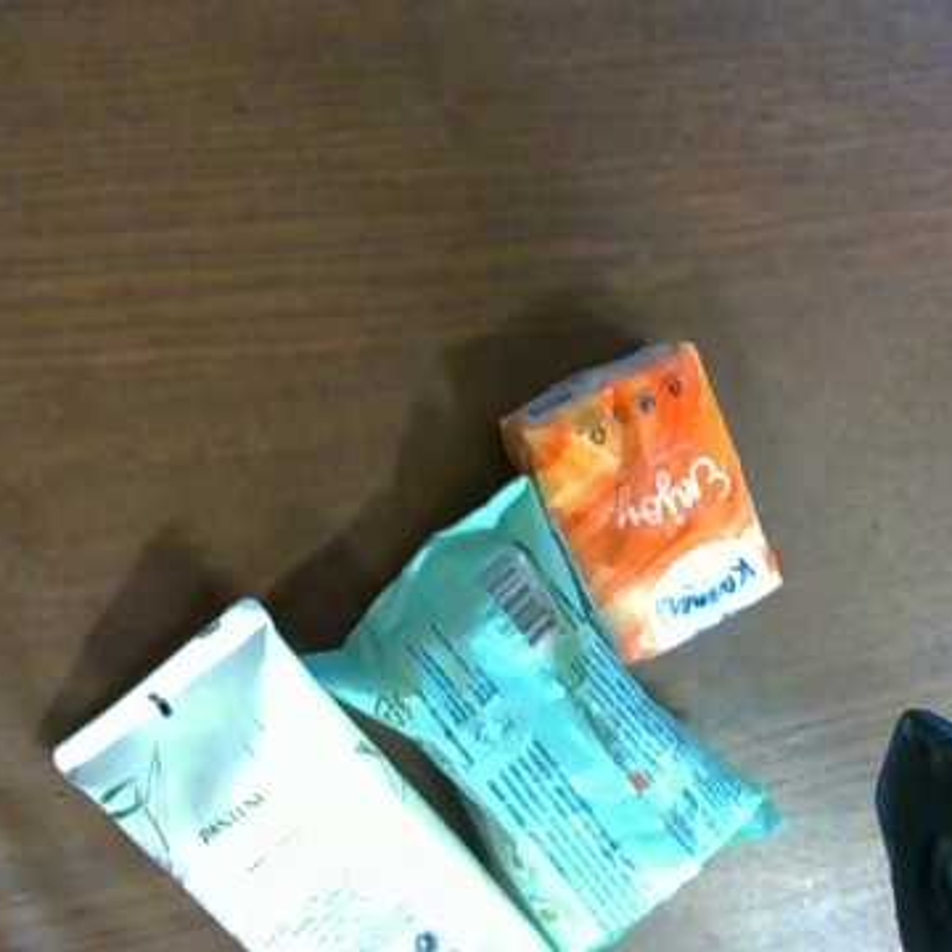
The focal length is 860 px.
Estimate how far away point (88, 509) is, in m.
0.228
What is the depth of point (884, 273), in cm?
25.1
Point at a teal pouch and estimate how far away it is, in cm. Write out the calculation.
Pixel: (474, 662)
Edge pixels: (410, 562), (664, 900)
Size in the image = sqrt((664 - 410)**2 + (900 - 562)**2) = 423 px
True size ~ 11.2 cm
Distance from the camera = focal length * true size / size in the image = 860 * 11.2 / 423 = 22.8 cm
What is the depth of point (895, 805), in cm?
8.7
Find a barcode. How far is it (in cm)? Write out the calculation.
Pixel: (511, 580)
Edge pixels: (496, 561), (546, 636)
Size in the image = sqrt((546 - 496)**2 + (636 - 561)**2) = 90 px
True size ~ 2.3 cm
Distance from the camera = focal length * true size / size in the image = 860 * 2.3 / 90 = 22.0 cm
